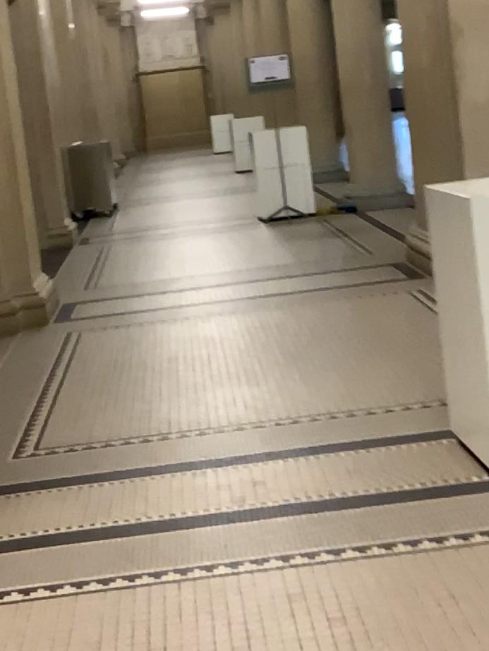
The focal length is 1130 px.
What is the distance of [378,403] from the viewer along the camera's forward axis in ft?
16.3

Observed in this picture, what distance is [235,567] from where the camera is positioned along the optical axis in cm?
354

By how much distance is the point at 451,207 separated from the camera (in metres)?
3.88

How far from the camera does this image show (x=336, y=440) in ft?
15.1

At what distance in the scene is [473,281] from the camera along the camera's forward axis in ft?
12.7

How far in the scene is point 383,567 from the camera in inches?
135

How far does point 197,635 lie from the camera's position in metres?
3.12
